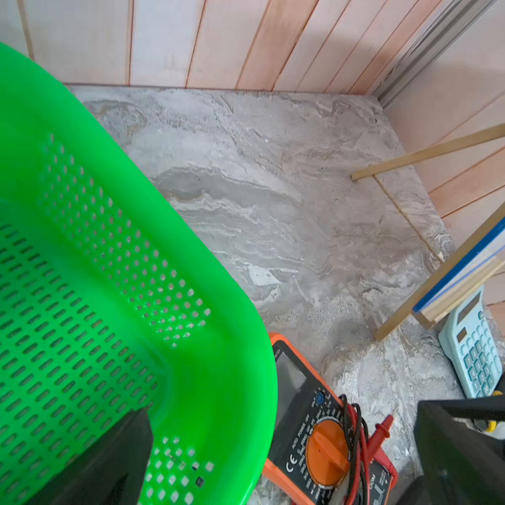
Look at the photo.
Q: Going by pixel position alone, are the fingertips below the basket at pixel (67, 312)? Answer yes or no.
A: Yes.
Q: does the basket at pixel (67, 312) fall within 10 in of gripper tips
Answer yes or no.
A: Yes.
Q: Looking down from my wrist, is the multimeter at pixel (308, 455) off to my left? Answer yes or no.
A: No.
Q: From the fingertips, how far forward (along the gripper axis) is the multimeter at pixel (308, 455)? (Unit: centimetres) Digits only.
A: 6
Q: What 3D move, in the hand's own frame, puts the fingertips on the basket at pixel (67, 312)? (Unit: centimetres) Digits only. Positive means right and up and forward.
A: (-15, -3, 9)
